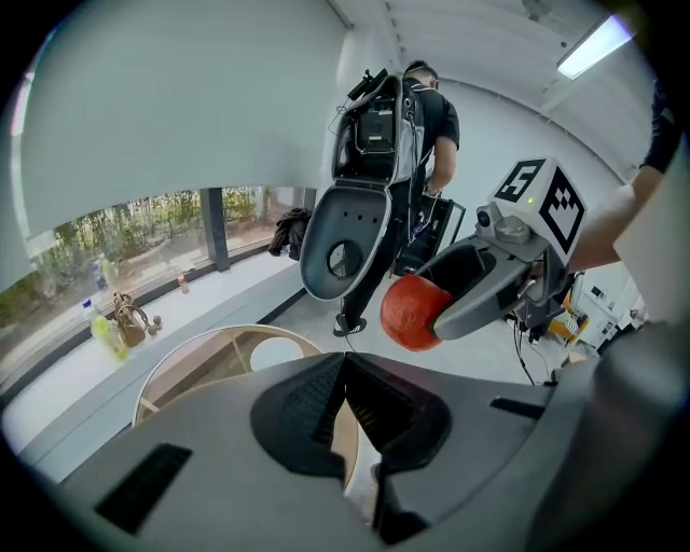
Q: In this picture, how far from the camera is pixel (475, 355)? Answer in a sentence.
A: From the viewpoint of this photo, pixel (475, 355) is 1.14 m away.
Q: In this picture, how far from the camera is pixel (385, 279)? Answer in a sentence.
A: From the viewpoint of this photo, pixel (385, 279) is 2.08 m away.
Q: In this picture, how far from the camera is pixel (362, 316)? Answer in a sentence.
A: From the viewpoint of this photo, pixel (362, 316) is 1.41 m away.
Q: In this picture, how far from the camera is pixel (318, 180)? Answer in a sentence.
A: From the viewpoint of this photo, pixel (318, 180) is 1.39 m away.
